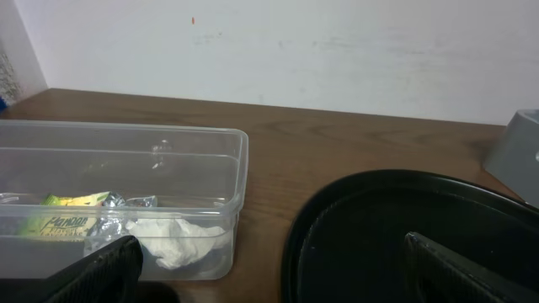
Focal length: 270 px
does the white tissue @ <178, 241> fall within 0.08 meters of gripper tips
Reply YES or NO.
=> NO
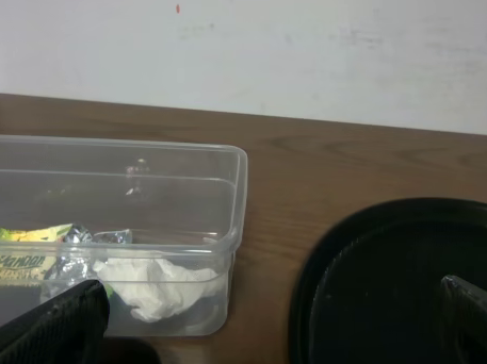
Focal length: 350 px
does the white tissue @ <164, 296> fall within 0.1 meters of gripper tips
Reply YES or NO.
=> NO
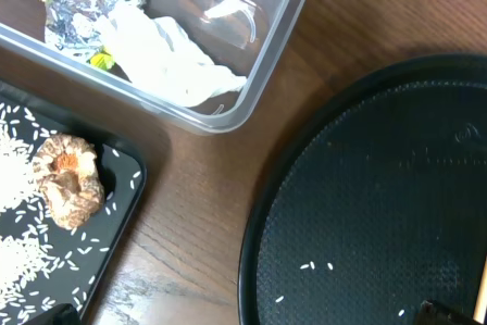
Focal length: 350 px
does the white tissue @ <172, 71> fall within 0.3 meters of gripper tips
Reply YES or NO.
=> YES
